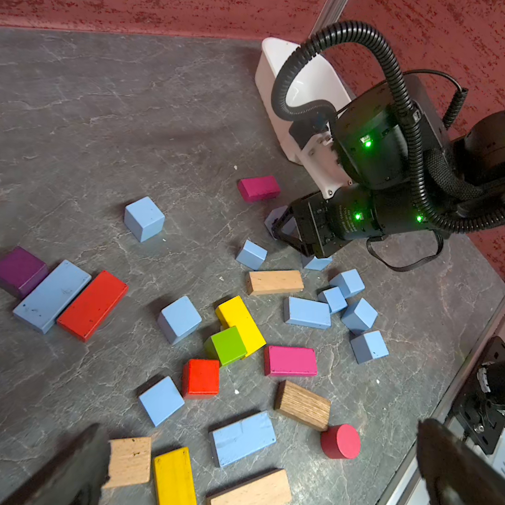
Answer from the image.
Passing an item from the spot of the purple block at pixel 21,270 to the spot of the long blue block at pixel 249,434, which image direction does it move: right or left?
=> right
Sweeping your gaze from the left side of the picture, which of the red block at pixel 98,299 or the long blue block at pixel 249,434 would you notice later?
=> the long blue block
If you crop this photo a little at a time from the top edge, which of the purple block at pixel 21,270 or the long blue block at pixel 249,434 gets cut off first?
=> the purple block
Pulling the purple block at pixel 21,270 to centre it in the picture: is the leading edge its left or right side?
=> right
Would the red block at pixel 98,299 be on the left or right hand side of a person looking over the camera's shoulder?
=> left
Zoomed in at the top of this image and scrolling down, which of the purple block at pixel 21,270 or the long blue block at pixel 249,434 comes into view first?
=> the purple block
